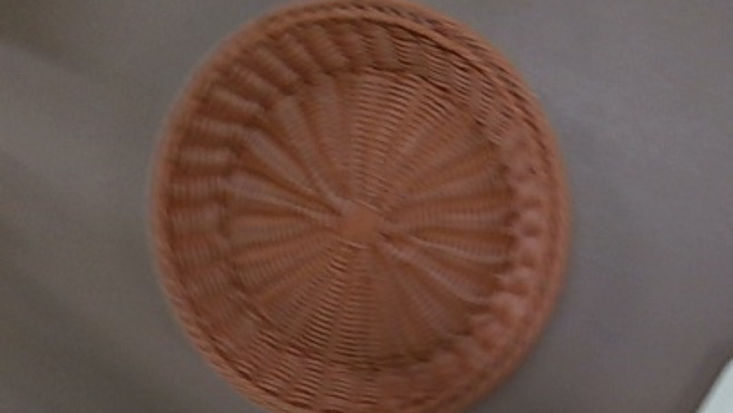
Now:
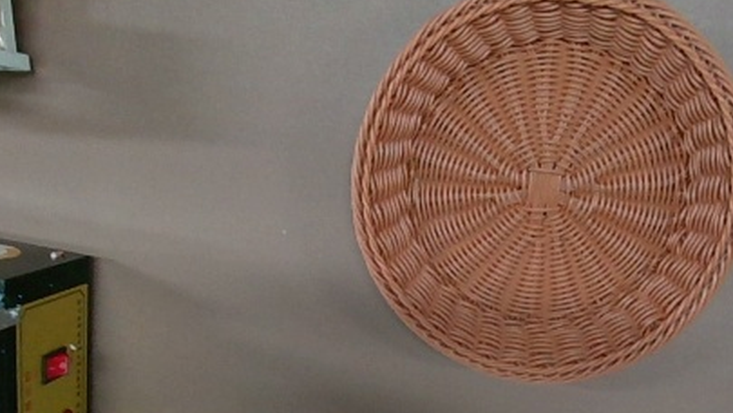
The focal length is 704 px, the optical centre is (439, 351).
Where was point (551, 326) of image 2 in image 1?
[330, 369]
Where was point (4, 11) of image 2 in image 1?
out of view
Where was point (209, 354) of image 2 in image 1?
out of view
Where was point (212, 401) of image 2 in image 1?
out of view
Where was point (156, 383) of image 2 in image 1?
out of view
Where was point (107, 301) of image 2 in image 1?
out of view
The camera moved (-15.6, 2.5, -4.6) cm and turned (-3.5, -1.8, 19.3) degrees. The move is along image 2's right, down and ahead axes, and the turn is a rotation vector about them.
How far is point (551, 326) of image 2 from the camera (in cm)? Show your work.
In image 1: (330, 369)
Lens distortion: small
With the camera's turn undone = (330, 369) rotated by (3.5, 1.8, -19.3) degrees = (357, 358)
Disparity in x = 357 − 551 = -194 px
Pixels from centre = 357 − 439 = -82 px
Depth = (focal length × move right − pixels from centre × move ahead) / disparity = (704 × (-15.6) − (-82) × (-4.6)) / (-194) = (-10982.4 − 377.2) / (-194) = -11359.6 / (-194) = 58.6 cm
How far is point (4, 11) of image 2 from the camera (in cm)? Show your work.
In image 1: out of view, so can't triangulate
Estimated depth ≈ 54.9 cm
